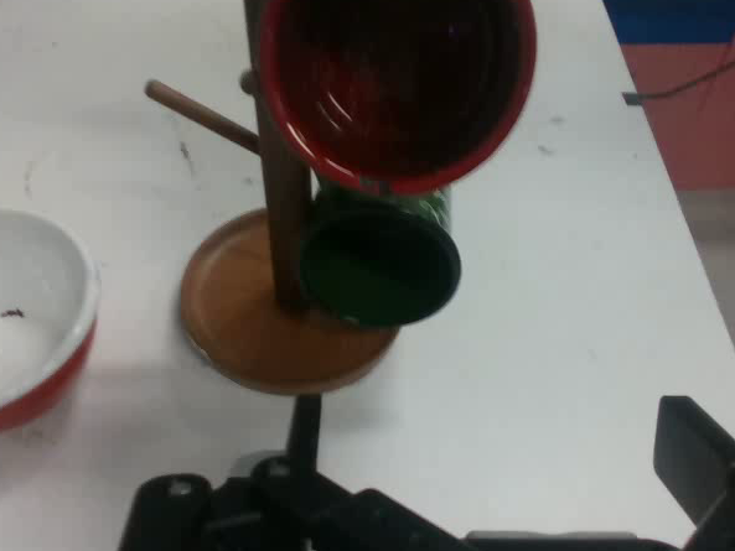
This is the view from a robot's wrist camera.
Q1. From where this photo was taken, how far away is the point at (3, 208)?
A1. Estimated at 45 cm.

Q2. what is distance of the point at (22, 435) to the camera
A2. It's 44 cm away.

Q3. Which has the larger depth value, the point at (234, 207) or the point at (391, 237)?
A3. The point at (234, 207), it's more distant.

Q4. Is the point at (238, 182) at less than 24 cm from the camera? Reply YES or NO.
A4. NO

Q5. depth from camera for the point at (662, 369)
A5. Somewhere near 49 cm.

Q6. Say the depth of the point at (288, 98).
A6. Looks like 30 cm.

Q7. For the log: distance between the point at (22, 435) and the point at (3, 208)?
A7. Roughly 14 cm in a straight line.

